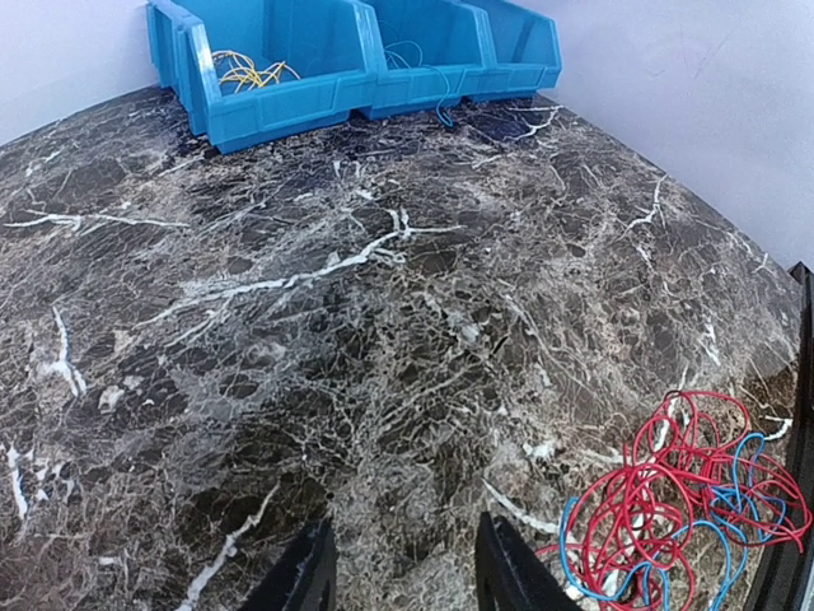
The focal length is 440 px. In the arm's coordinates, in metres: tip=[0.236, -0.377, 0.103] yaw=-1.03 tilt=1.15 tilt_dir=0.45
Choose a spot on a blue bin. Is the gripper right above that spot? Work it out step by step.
Blue bin: pixel (326, 38)
Where the gripper would land: (367, 577)
Offset right in the image ≈ -0.067 m
Offset up in the image ≈ 0.404 m
Image right, in the arm's axes = (cos(yaw), sin(yaw)) = (cos(-1.03), sin(-1.03)) = (0.515, -0.857)
Image up, in the arm's axes = (-sin(yaw), cos(yaw)) = (0.857, 0.515)
Move = offset right × image right + offset up × image up = -0.067 × (0.515, -0.857) + 0.404 × (0.857, 0.515) = (0.312, 0.265) m
Goal = tip + move = (0.236, -0.377) + (0.312, 0.265) = (0.548, -0.112) m
Distance to move = √(0.312² + 0.265²) = 0.409 m
Lined up (within 0.02 m)? 0.409 ≥ 0.02, so no
